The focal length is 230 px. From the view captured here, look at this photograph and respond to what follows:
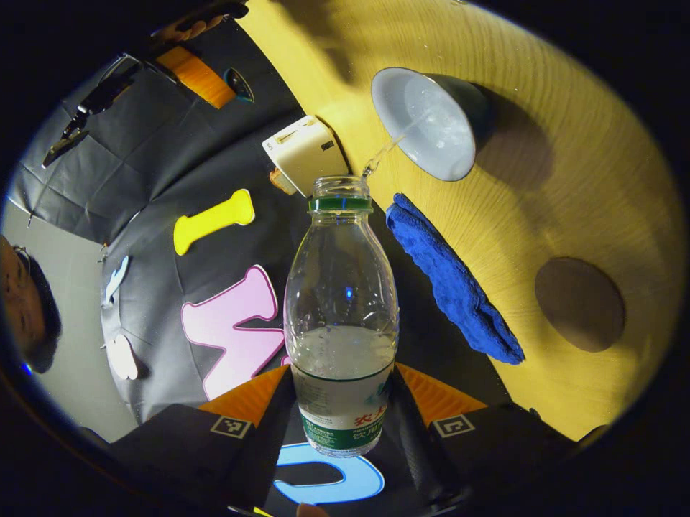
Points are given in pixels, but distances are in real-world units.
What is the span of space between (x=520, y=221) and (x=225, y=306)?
55.8 cm

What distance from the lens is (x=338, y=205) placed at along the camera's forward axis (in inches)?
3.90

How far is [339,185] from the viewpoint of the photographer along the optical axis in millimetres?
101

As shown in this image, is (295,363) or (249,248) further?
(249,248)

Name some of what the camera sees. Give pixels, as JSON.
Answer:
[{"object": "round brown coaster", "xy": [580, 304]}, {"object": "clear water bottle", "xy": [341, 301]}, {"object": "teacup", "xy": [433, 122]}]

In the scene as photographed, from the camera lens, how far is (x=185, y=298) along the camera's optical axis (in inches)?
20.24

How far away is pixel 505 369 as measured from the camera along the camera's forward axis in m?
0.291

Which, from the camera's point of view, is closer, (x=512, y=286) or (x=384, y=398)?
(x=384, y=398)

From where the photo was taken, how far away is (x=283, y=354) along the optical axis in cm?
41.4

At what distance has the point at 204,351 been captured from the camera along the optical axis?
43.7 centimetres

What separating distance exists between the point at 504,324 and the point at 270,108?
905 mm

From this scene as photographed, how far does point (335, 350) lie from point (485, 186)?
15.5 centimetres

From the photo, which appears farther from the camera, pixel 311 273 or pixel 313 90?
pixel 313 90

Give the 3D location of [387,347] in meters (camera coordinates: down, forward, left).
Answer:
(0.047, 0.102, -0.020)

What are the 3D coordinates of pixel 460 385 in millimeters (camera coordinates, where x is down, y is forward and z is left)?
(282, 353, -230)

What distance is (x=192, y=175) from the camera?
69.8 centimetres

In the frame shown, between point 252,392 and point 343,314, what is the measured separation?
0.067m

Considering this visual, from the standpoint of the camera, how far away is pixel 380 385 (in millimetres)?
101
